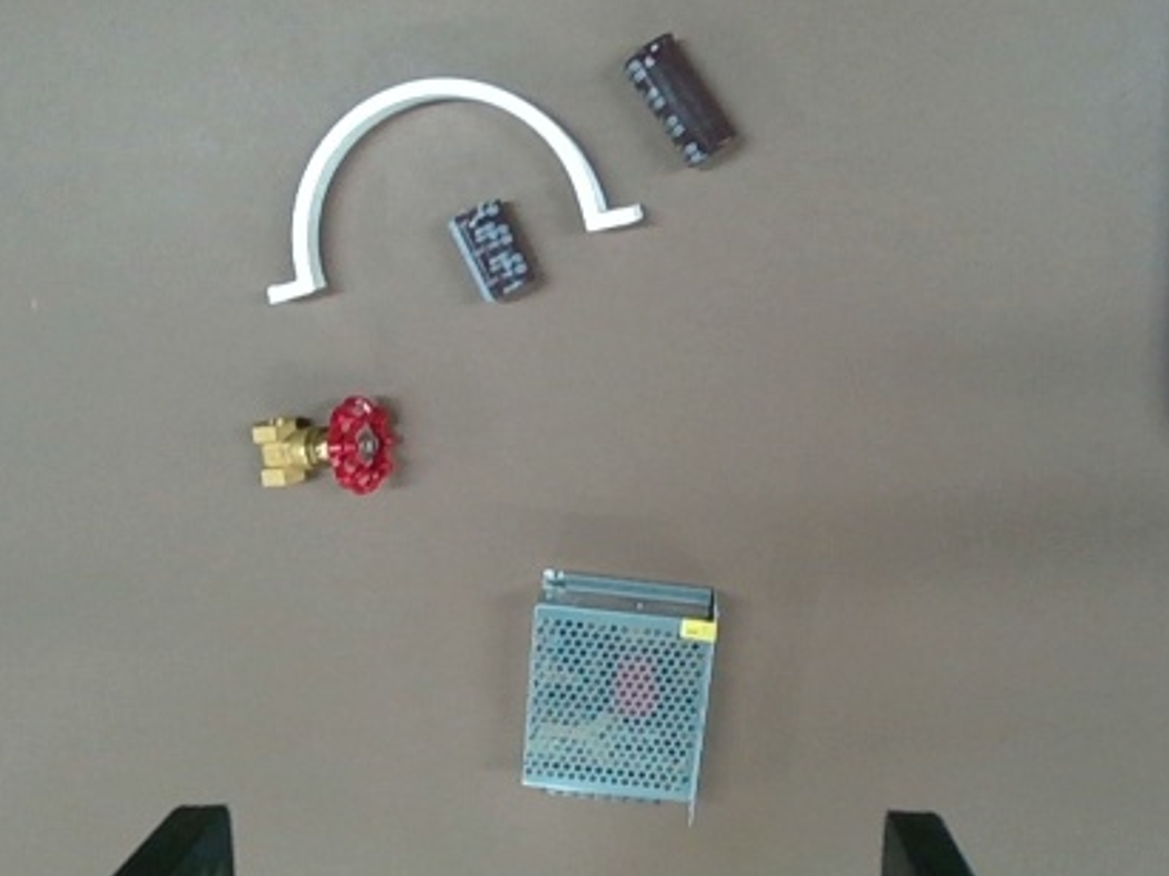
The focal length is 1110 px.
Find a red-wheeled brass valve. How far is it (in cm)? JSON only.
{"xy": [354, 442], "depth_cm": 57.9}
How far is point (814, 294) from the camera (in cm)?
58.6
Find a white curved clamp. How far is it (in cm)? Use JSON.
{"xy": [430, 89], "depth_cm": 55.2}
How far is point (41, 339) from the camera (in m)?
0.613
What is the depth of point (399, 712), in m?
0.653
